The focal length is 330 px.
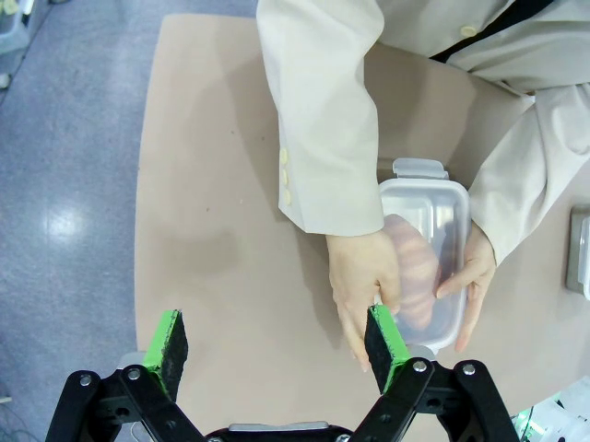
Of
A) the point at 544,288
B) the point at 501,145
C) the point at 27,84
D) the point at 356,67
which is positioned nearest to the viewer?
the point at 356,67

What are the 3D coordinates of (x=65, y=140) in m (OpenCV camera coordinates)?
(-0.860, -0.321, 1.025)

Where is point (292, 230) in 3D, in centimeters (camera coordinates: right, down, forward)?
(-0.2, 0.5, 36.3)

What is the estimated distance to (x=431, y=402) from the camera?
0.091 meters

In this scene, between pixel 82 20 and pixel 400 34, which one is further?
pixel 82 20

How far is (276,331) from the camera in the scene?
36.8 cm

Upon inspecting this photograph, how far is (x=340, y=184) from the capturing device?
269 mm

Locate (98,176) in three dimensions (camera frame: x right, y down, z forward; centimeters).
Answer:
(-71.5, -18.0, 106.5)

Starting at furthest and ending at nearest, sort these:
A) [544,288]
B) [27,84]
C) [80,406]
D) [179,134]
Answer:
[27,84]
[544,288]
[179,134]
[80,406]

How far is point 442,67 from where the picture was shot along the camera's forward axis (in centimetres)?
39.0

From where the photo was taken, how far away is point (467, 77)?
401mm

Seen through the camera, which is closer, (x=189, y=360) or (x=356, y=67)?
(x=356, y=67)

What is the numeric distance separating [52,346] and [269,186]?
1.300 m

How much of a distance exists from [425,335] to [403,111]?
0.929ft

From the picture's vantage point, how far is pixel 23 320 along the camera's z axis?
1.013 m

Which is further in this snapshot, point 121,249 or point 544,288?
point 121,249

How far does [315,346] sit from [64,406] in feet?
1.101

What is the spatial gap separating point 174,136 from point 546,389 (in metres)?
0.820

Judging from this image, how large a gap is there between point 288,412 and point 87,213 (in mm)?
1055

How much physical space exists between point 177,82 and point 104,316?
3.593ft

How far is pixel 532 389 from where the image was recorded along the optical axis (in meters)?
0.495

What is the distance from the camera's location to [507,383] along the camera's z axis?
1.544 feet

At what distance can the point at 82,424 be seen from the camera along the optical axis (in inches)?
2.64
